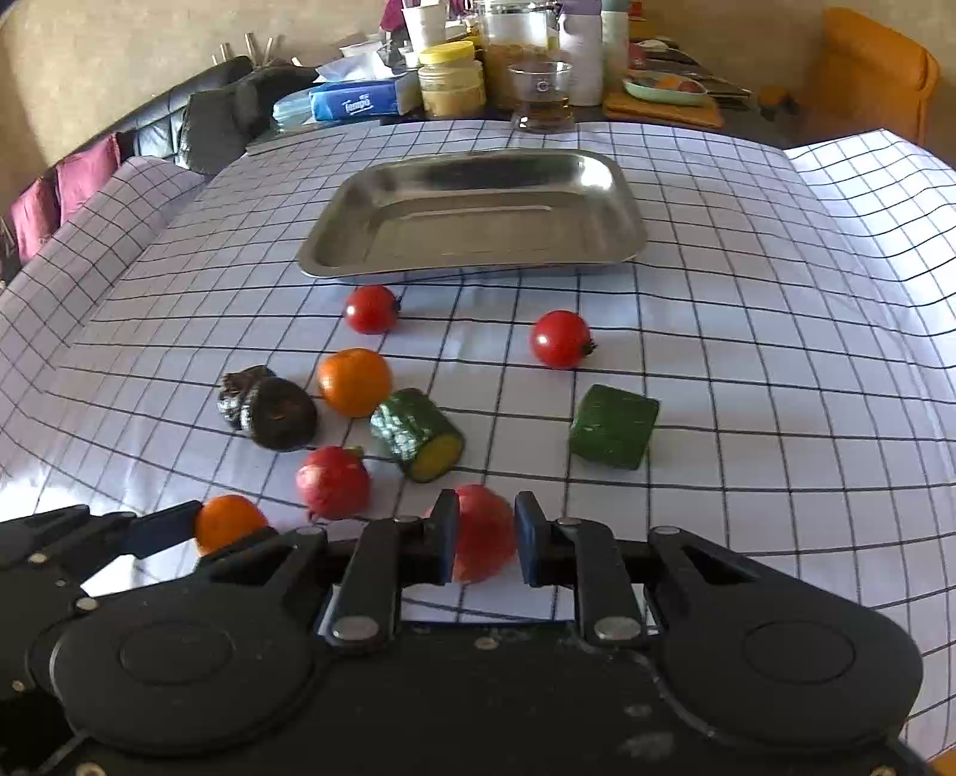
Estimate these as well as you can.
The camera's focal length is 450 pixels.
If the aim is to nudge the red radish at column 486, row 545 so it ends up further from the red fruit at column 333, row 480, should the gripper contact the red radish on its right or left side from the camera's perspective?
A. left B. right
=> A
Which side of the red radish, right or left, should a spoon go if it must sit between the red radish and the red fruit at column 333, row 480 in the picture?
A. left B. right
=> A
